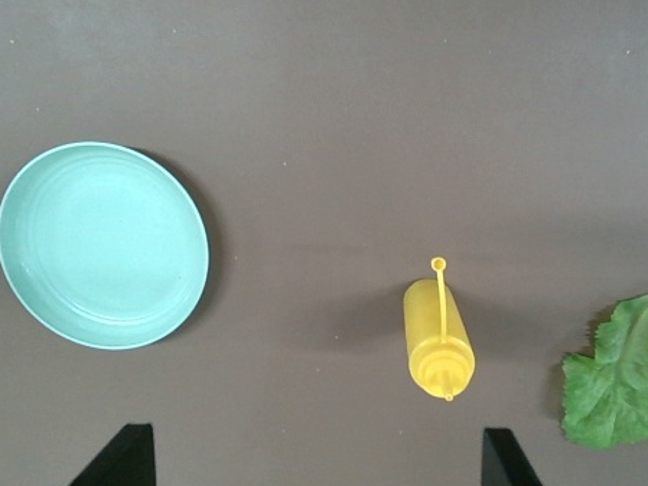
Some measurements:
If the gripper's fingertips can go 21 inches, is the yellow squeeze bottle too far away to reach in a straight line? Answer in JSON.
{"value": false}

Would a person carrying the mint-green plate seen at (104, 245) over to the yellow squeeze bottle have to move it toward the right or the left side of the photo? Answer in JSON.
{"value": "right"}

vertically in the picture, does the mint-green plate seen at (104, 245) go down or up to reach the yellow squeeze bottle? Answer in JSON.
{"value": "down"}

